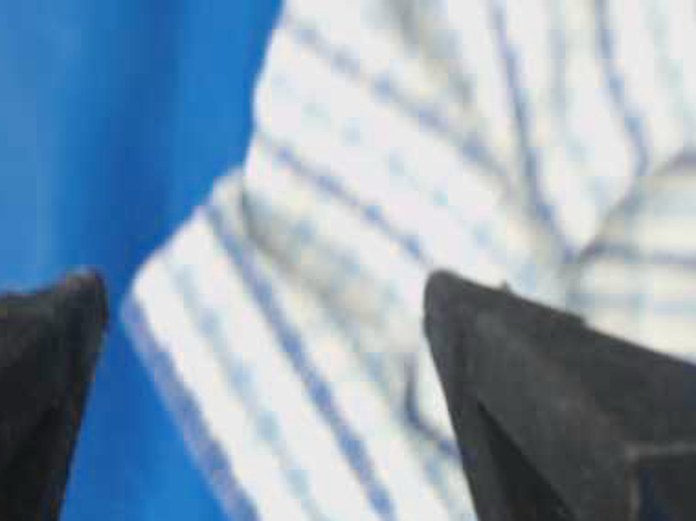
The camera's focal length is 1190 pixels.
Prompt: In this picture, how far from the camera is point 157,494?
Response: It's roughly 0.283 meters from the lens.

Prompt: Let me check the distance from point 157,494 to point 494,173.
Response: Roughly 0.114 meters in a straight line.

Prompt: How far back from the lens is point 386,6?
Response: Close to 0.316 meters.

